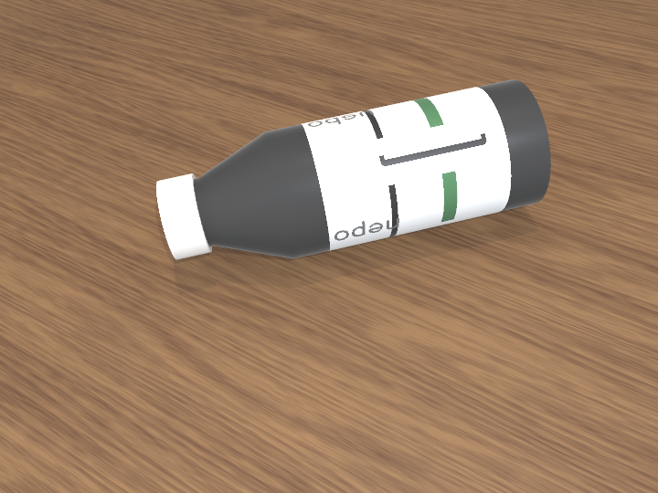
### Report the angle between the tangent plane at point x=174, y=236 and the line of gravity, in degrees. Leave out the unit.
19

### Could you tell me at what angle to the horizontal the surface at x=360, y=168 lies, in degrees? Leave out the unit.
38

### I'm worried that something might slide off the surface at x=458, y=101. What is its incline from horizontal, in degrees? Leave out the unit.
6

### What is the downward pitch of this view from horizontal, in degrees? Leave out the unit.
48

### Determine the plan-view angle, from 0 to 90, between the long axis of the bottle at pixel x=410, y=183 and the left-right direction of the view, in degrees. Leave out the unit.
13

